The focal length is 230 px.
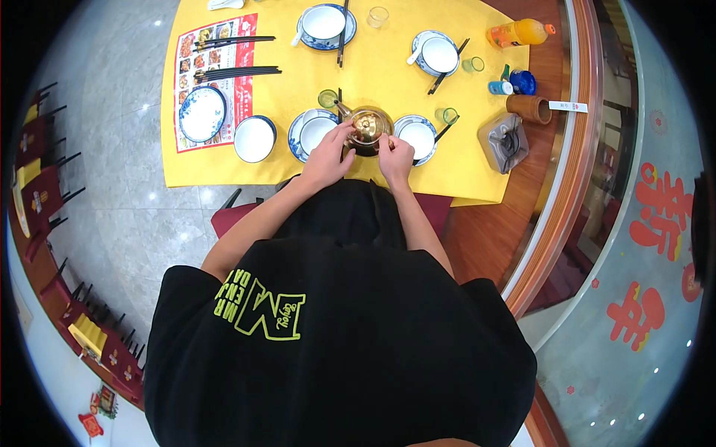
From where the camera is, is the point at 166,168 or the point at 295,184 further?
the point at 166,168

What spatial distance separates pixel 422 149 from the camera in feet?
2.093

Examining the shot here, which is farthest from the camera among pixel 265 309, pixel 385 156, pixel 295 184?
pixel 385 156

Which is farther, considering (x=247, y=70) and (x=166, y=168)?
(x=166, y=168)

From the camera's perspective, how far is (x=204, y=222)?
1.447 m

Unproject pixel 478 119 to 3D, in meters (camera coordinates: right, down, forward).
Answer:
(0.407, -0.379, 0.643)

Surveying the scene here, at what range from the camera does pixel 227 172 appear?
0.618 meters

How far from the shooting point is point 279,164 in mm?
628

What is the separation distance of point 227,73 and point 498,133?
2.848ft

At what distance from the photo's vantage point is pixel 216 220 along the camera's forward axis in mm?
1015

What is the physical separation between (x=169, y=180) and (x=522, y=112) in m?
1.251

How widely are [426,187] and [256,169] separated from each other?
54.9 centimetres

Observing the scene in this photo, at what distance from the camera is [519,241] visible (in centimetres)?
74.0

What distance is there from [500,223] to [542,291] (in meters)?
0.673

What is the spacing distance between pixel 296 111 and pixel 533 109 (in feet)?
2.456

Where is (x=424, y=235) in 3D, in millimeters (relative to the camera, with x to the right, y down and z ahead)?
(138, 12, 474)

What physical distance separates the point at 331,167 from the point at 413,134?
304 millimetres

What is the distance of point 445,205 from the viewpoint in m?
1.118

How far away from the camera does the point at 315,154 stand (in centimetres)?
46.5

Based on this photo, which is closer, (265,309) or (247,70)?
(265,309)

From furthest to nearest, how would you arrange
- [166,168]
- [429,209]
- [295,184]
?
[429,209] → [166,168] → [295,184]

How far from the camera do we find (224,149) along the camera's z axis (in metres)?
0.578

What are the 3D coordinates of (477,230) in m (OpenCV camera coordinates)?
(0.566, 0.006, 0.996)
